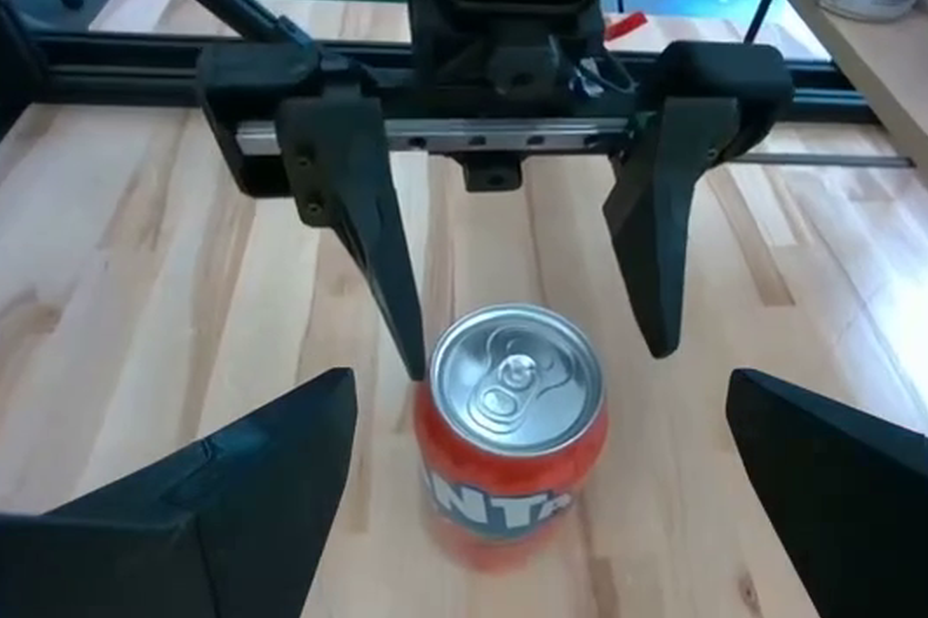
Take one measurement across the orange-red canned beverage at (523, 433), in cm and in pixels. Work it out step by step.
Real size ~ 5.8 cm
Edge pixels: (419, 448), (605, 422)
Apparent size = sqrt((605 - 419)**2 + (448 - 422)**2) = 188 px
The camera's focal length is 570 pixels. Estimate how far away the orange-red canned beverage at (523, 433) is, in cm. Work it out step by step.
Depth = focal length * real size / apparent size = 570 * 5.8 / 188 = 17.6 cm
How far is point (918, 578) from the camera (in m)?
0.065
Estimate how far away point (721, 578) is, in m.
0.260
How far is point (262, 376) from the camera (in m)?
0.304
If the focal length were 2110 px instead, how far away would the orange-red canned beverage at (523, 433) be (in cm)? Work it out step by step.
Depth = focal length * real size / apparent size = 2110 * 5.8 / 188 = 65.1 cm
